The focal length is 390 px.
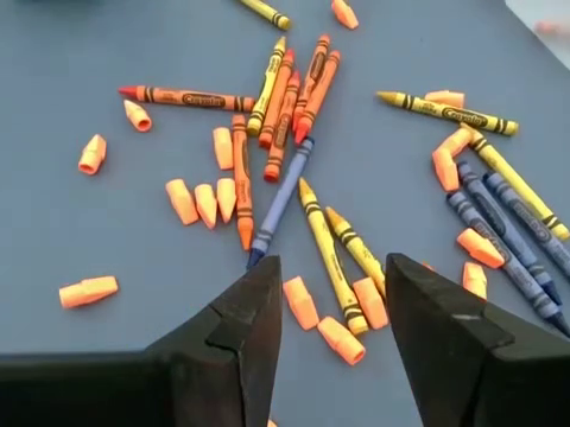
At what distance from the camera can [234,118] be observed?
24.7 centimetres

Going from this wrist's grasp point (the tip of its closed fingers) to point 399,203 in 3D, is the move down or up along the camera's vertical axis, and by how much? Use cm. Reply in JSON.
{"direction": "up", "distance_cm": 2.4}

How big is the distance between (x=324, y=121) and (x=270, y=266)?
0.576ft

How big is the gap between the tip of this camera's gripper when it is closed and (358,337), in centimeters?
9.1

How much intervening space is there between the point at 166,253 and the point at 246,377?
0.497 feet

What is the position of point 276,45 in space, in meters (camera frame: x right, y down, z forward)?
(-0.006, -0.122, 0.280)

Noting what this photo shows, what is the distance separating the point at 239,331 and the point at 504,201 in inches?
8.19

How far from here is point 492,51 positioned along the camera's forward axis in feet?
0.94

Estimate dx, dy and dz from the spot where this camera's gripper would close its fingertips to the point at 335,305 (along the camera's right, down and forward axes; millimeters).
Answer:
(12, 28, 85)

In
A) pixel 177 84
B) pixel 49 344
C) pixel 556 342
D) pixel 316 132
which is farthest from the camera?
pixel 177 84

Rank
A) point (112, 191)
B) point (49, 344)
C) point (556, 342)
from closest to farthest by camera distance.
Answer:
point (556, 342) → point (49, 344) → point (112, 191)

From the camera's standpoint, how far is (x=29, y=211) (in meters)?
0.22

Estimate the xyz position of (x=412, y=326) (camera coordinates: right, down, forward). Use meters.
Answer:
(0.029, 0.026, 0.087)

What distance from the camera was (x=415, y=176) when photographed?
232 mm

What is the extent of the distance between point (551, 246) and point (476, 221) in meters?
0.04

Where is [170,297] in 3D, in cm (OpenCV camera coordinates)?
(-5.8, 4.2, 19.7)

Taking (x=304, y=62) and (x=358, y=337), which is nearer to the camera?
(x=358, y=337)

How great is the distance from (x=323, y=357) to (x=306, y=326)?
1.6 centimetres

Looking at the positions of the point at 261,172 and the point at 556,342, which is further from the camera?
the point at 261,172

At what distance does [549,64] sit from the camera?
28.0cm

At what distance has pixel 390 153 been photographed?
0.788 feet

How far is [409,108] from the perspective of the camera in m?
0.26

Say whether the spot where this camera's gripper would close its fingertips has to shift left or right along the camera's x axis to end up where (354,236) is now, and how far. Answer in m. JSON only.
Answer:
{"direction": "right", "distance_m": 0.024}

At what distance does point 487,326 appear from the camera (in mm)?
66

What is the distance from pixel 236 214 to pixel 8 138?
15.9 centimetres

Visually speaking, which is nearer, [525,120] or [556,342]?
[556,342]

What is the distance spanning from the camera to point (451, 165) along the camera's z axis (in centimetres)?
22.6
